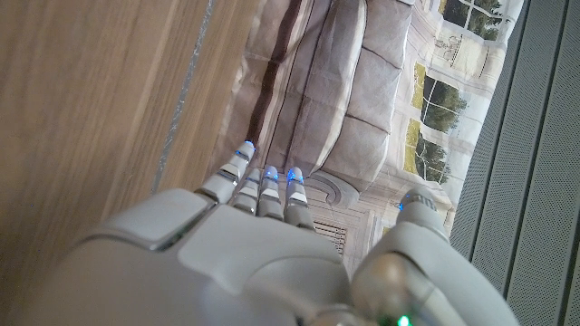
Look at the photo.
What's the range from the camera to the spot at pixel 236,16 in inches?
approx. 16.0 inches
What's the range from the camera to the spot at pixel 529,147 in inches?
approx. 43.6 inches
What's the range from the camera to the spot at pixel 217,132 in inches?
approx. 20.2 inches
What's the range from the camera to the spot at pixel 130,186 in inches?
approx. 8.8 inches
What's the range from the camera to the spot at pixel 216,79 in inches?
approx. 15.5 inches
